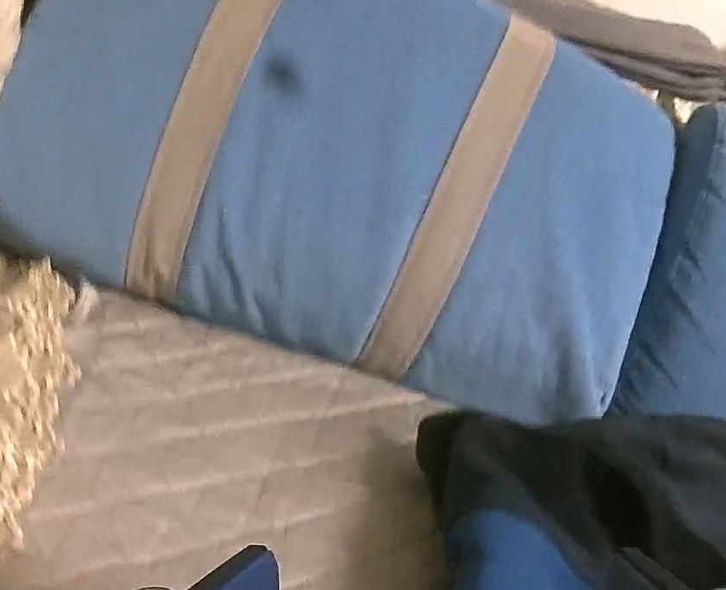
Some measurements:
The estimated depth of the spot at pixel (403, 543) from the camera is 352 mm.
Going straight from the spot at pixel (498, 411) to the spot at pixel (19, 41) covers 484 mm.
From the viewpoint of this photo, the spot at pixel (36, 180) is 419 mm away.
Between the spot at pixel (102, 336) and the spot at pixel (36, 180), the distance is 127 mm.
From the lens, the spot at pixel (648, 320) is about 496 mm away.
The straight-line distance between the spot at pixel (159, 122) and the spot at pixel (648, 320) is 416 mm.
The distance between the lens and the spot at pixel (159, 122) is 424 mm.
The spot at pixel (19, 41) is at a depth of 407 mm.
